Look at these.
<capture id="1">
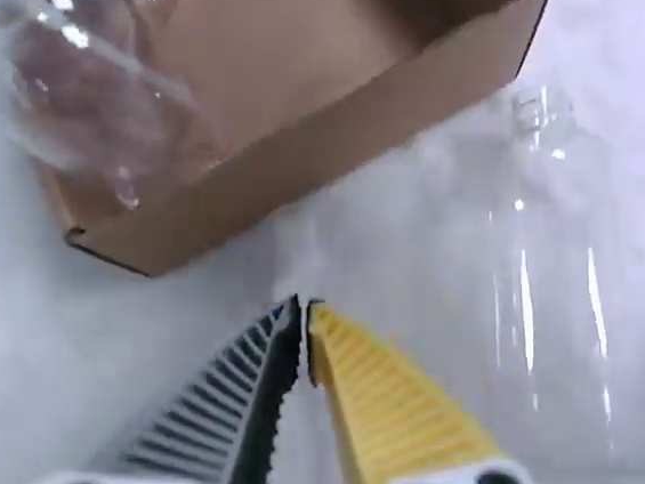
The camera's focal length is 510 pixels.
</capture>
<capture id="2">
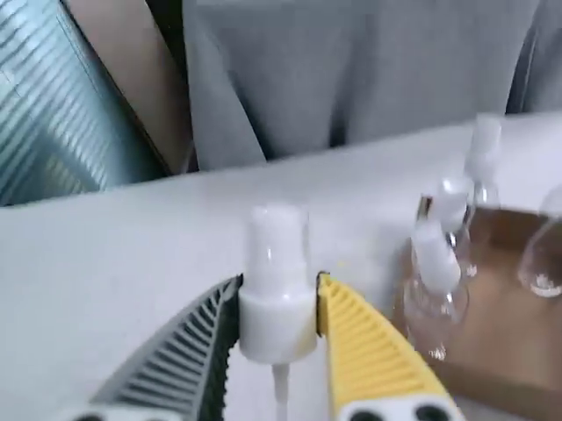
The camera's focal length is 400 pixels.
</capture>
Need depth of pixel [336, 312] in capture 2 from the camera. 4.2 inches
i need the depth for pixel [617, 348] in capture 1 6.4 inches
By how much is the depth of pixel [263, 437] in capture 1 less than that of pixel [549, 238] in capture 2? 9.2 inches
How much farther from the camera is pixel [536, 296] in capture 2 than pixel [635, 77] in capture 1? 6.0 inches
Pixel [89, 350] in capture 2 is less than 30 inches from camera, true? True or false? true
